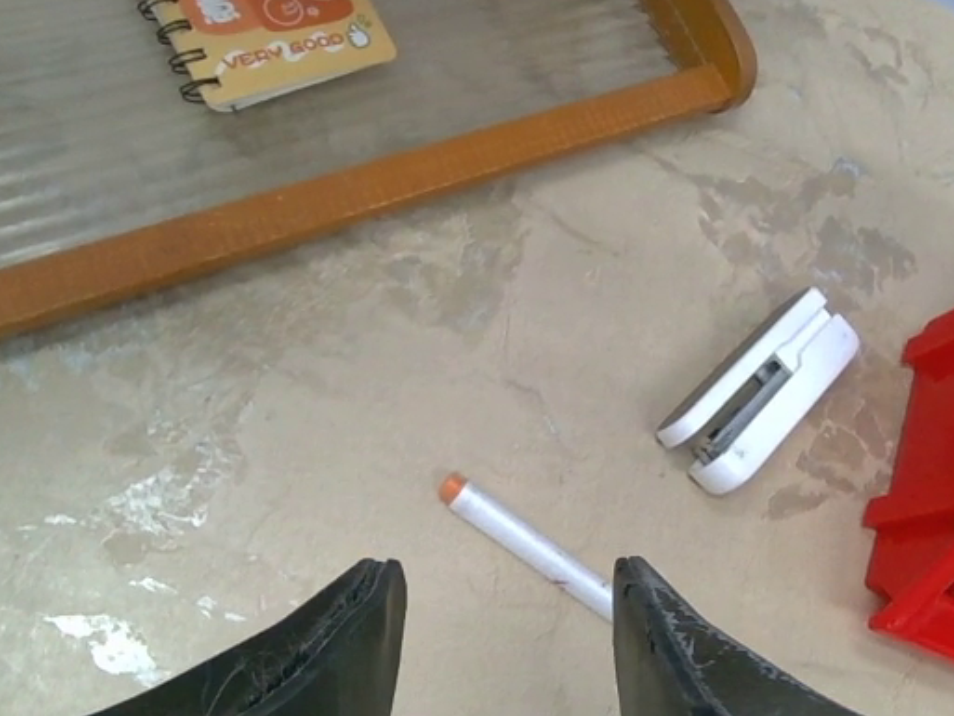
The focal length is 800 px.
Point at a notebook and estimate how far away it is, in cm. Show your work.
Location: (276, 32)
Opposite edges: (172, 49), (397, 49)
Size in pixels = 397 - 172 = 225 px
Physical size ≈ 8.5 cm
Depth = focal length · physical size / size in pixels = 800 · 8.5 / 225 = 30.2 cm
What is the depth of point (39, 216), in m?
0.292
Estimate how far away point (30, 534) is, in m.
0.270
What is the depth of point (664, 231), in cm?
37.7
